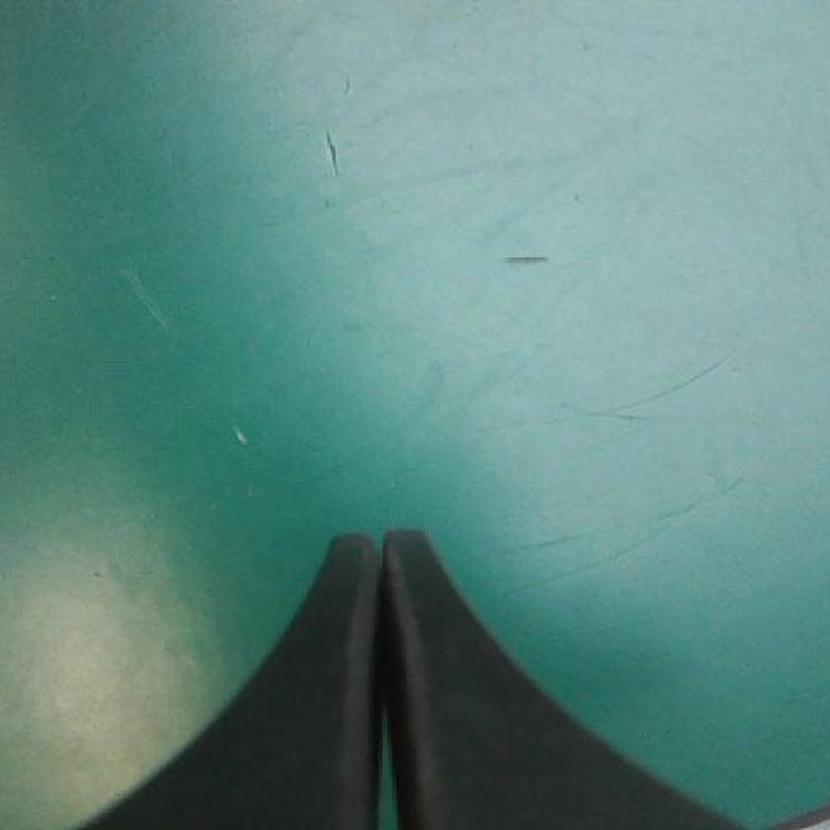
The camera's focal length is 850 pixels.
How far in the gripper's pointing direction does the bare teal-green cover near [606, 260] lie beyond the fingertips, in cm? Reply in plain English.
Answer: Something like 8 centimeters.
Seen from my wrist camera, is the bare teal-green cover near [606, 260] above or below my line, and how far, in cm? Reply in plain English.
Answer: 3 centimeters up in the wrist view.
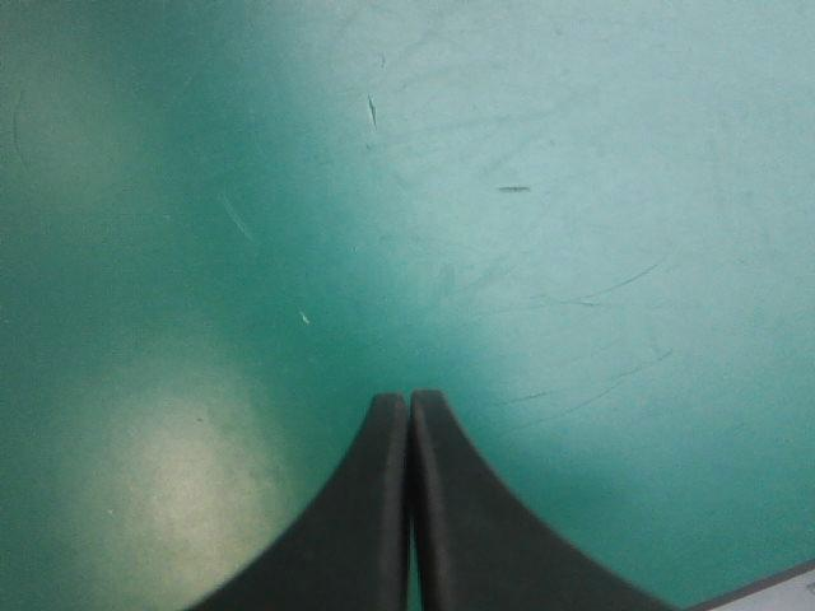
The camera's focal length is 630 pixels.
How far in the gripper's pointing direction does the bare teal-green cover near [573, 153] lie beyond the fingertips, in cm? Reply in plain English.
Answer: Something like 9 centimeters.
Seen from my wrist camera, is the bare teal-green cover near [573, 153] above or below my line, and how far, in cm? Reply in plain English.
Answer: 4 centimeters up in the wrist view.
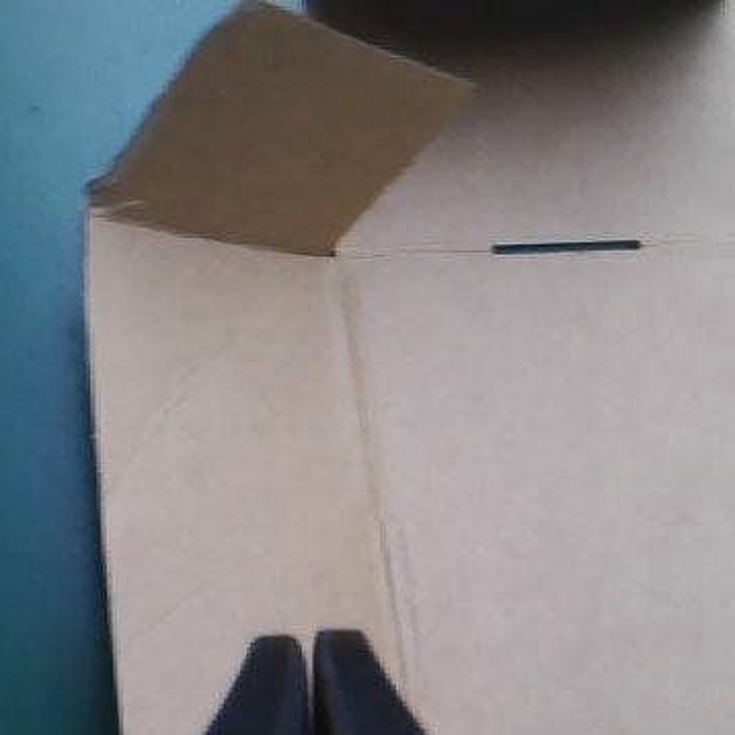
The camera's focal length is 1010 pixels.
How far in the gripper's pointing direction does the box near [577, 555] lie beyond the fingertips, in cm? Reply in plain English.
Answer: Something like 22 centimeters.
